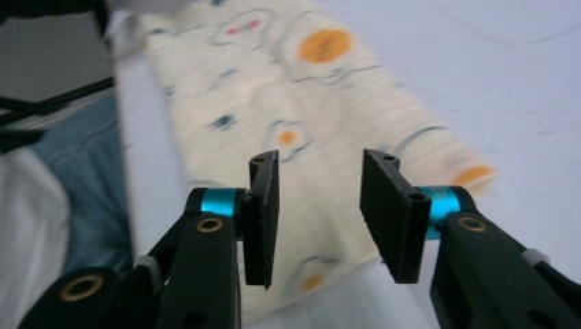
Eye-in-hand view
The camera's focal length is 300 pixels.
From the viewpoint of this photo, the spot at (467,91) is 18 cm away.
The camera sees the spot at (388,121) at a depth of 18 cm.
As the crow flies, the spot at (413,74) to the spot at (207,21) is 20 cm.
